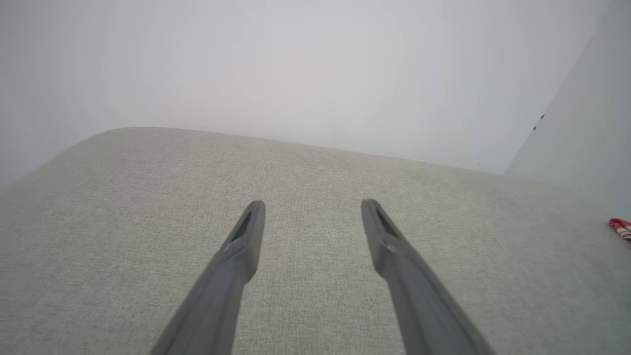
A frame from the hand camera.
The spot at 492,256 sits 27.6 cm from the camera.
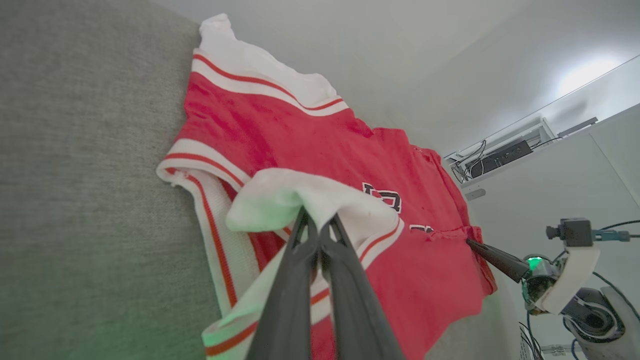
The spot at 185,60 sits 18.9 cm from the camera.
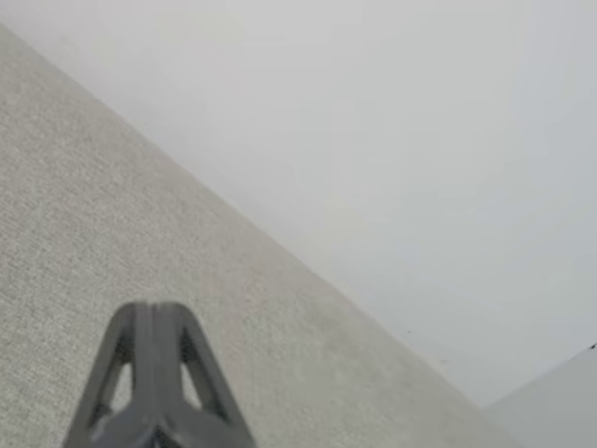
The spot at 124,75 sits 59.9 cm from the camera.
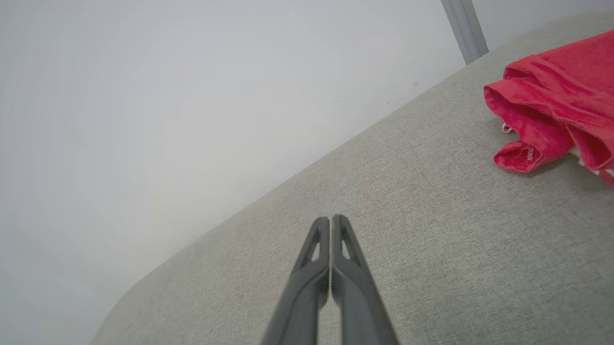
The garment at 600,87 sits 16.2 cm from the camera.
